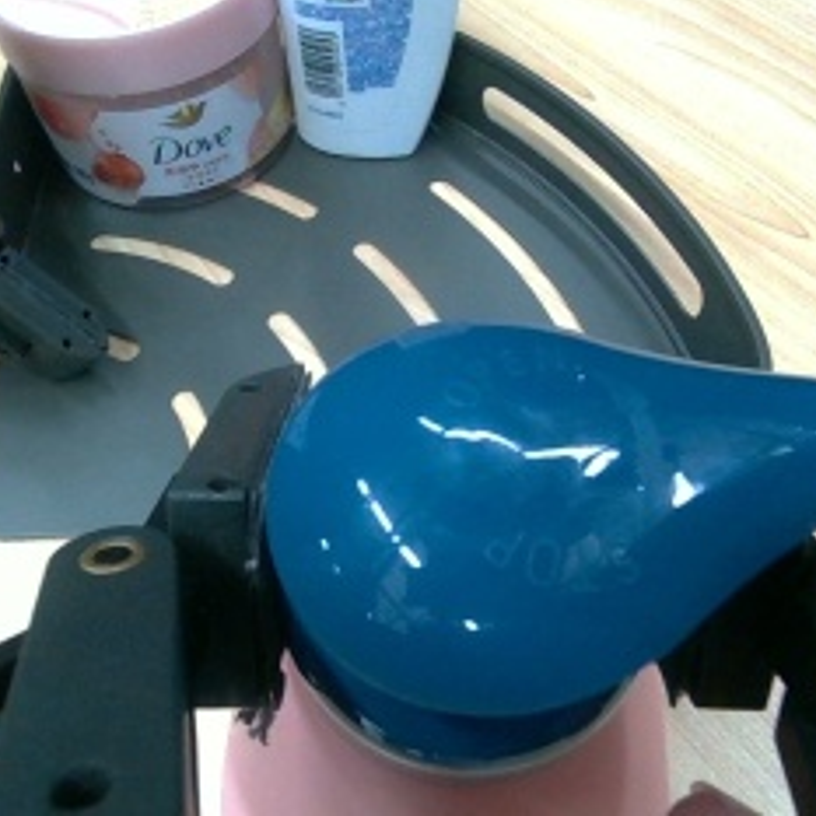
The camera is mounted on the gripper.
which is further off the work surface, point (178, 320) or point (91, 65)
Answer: Point (91, 65) is higher.
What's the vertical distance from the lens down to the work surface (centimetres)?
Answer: It's 20.0 cm up.
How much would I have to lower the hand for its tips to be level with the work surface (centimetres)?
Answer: I'd estimate 10.0 cm.
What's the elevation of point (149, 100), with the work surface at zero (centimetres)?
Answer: It's 5.1 cm up.
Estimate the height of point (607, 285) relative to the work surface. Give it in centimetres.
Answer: It's 0.0 cm up.
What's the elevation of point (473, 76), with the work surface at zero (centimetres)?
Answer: Its height is 2.8 cm.
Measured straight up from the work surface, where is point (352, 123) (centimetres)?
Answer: Its height is 2.0 cm.
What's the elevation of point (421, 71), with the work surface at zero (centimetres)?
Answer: It's 4.0 cm up.
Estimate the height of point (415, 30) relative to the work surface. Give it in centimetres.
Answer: Its height is 5.5 cm.
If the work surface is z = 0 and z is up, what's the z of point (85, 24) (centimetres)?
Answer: Its height is 7.2 cm.
